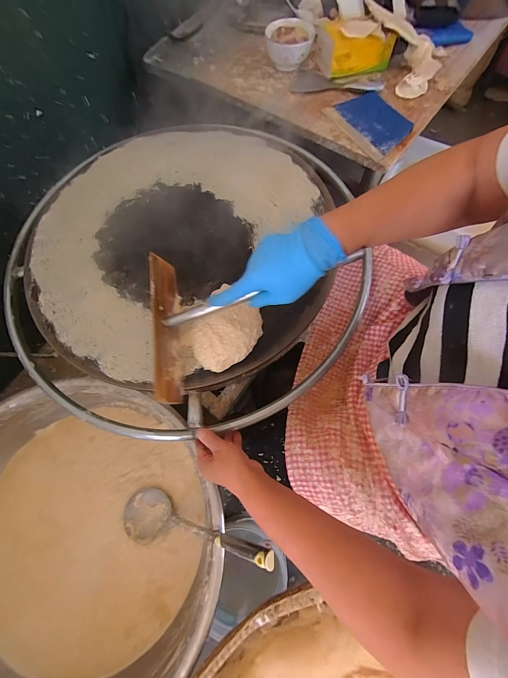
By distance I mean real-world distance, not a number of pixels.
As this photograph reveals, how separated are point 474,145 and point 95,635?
3.133ft

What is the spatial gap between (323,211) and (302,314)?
221 mm

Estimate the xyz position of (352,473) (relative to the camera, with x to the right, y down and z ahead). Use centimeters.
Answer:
(14.7, 20.1, 41.0)

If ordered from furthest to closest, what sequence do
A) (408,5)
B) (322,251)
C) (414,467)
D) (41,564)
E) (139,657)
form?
(408,5), (41,564), (139,657), (322,251), (414,467)

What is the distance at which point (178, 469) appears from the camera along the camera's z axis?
2.088 ft

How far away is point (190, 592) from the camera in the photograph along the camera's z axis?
21.52 inches

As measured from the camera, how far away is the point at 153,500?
0.619 meters

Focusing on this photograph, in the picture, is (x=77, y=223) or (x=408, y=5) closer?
(x=77, y=223)

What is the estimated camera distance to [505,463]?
0.152 metres

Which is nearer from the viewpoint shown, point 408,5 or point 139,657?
point 139,657

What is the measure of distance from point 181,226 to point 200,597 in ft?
2.162

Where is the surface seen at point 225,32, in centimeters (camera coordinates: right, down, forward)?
(-8.4, -89.9, 80.3)

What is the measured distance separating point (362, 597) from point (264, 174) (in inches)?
25.72

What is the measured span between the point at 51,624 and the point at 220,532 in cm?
38.7

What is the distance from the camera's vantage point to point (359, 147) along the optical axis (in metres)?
0.592

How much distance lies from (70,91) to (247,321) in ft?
2.951

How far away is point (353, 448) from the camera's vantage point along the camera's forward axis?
1.408ft

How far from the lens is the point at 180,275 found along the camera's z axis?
47.6 centimetres

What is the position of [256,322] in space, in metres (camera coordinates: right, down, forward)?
(0.005, -0.025, 0.430)

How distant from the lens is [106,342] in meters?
0.450

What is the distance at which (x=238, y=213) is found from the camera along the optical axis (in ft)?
1.726

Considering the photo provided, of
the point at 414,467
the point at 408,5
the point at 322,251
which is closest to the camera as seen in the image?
the point at 414,467

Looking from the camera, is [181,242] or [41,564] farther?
[41,564]
